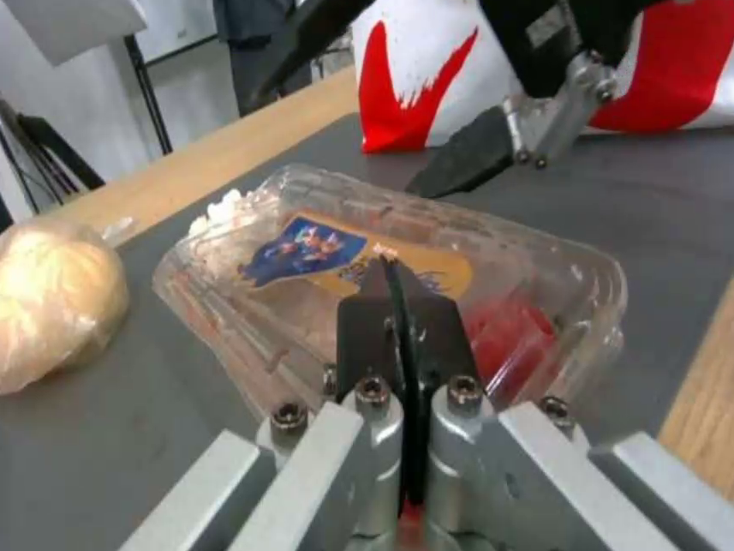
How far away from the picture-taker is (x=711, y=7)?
0.230 metres

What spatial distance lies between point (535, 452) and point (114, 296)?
25.4 centimetres

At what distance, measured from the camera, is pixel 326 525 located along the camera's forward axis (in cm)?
7.0

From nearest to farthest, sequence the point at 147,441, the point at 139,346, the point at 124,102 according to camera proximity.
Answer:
the point at 147,441, the point at 139,346, the point at 124,102

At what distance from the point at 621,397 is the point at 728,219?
0.111 m

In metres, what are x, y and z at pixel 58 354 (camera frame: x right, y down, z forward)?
(-0.163, 0.031, 0.211)

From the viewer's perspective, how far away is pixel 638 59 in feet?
0.815

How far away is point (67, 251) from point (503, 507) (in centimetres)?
25.6

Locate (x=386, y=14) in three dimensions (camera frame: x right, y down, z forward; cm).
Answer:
(1.4, -14.2, 30.4)

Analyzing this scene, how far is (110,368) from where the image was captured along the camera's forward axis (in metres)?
0.223

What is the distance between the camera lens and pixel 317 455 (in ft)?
0.245

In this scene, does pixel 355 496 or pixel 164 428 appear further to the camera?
pixel 164 428

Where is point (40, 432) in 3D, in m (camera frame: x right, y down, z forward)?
(-0.161, 0.058, 0.196)

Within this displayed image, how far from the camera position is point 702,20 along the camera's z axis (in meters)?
0.234

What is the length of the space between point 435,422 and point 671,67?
0.819 ft

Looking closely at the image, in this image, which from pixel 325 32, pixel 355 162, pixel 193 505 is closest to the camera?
pixel 193 505

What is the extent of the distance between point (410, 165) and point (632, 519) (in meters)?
0.290

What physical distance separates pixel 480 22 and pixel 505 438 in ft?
0.787

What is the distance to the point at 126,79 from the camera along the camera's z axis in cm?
244.8

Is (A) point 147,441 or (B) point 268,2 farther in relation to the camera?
(B) point 268,2

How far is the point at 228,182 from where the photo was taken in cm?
42.0

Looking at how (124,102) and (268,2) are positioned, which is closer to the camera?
(268,2)

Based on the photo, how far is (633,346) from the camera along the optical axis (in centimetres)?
15.8
